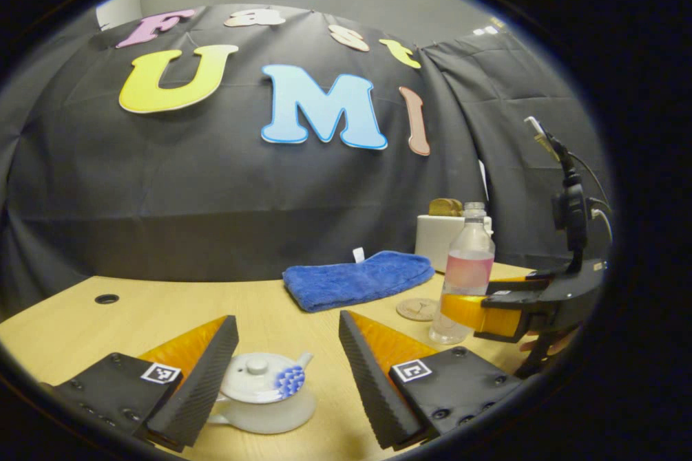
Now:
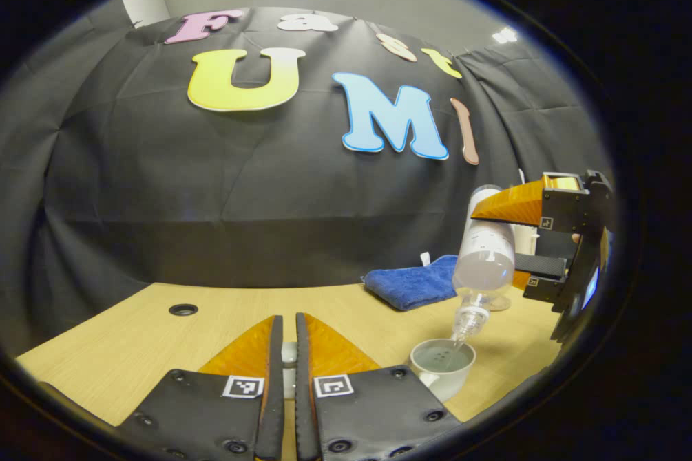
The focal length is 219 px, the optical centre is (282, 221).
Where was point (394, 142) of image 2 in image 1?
[321, 132]
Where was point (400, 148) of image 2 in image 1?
[327, 138]
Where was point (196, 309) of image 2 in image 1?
[118, 299]
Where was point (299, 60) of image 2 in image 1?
[231, 55]
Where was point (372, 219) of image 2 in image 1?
[292, 213]
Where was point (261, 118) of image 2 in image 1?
[184, 116]
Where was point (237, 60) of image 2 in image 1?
[171, 60]
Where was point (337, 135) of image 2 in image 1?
[257, 128]
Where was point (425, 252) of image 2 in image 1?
[358, 248]
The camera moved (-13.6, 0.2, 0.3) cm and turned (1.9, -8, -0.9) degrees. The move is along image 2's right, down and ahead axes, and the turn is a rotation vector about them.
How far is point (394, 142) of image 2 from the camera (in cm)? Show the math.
Match in image 1: (321, 132)
Lens distortion: too large to triangulate
Depth ≈ 54.4 cm
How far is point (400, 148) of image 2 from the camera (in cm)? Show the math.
Match in image 1: (327, 138)
Lens distortion: too large to triangulate
Depth ≈ 54.5 cm
